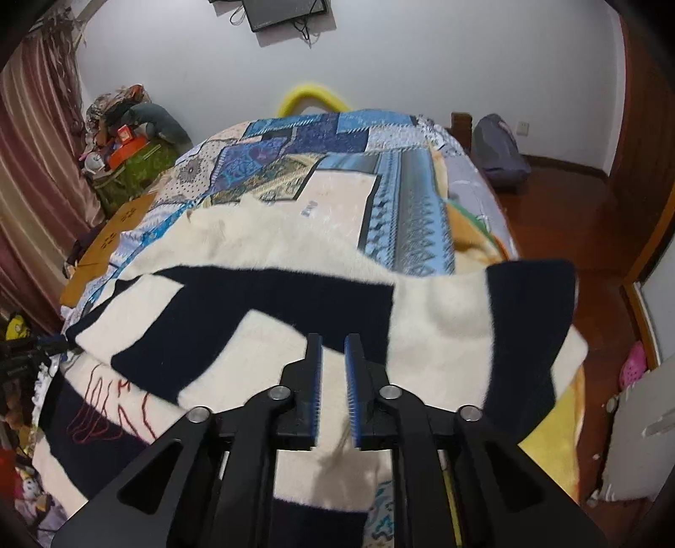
camera to pixel 545,300 distance pls
Answer in millimetres. Reply in plain English.

The picture puts pixel 545,300 at a depth of 132mm.

Is it pixel 274,428 or pixel 390,112 that's closer to the camera? Reply in plain English.

Measured from the camera, the closer of pixel 274,428 and pixel 390,112 is pixel 274,428.

Pixel 180,323 — depth? Answer in millimetres. Reply in plain English.

In camera coordinates, pixel 180,323 has a depth of 218mm.

Guess how far pixel 128,240 is from the lens. Answer in millimetres. Reply in plain English.

Pixel 128,240 sits 512mm from the camera.

